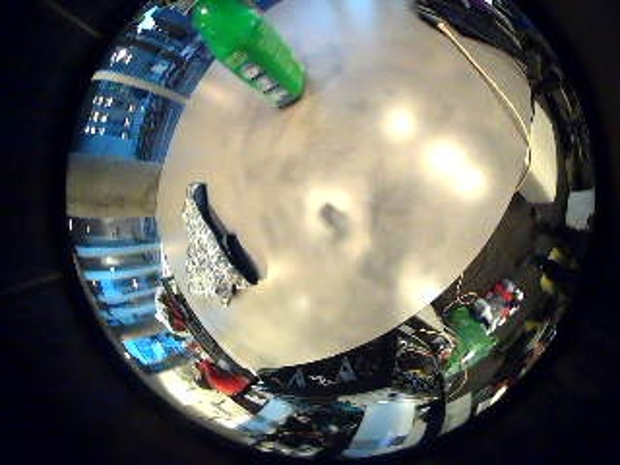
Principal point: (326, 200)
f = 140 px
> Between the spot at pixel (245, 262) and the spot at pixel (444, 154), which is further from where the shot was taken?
That's the spot at pixel (245, 262).
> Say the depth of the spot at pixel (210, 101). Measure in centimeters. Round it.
Close to 30 cm.
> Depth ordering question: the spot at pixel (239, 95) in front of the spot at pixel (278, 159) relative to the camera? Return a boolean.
False
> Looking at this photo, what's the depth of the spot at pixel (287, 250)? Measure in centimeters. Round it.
Somewhere near 20 cm.
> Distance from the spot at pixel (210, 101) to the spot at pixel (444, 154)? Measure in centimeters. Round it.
Roughly 57 cm in a straight line.
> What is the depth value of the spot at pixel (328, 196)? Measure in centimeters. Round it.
The camera is 18 cm from the spot at pixel (328, 196).
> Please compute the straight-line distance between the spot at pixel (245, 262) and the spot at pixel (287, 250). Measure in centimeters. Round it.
Estimated: 10 cm.
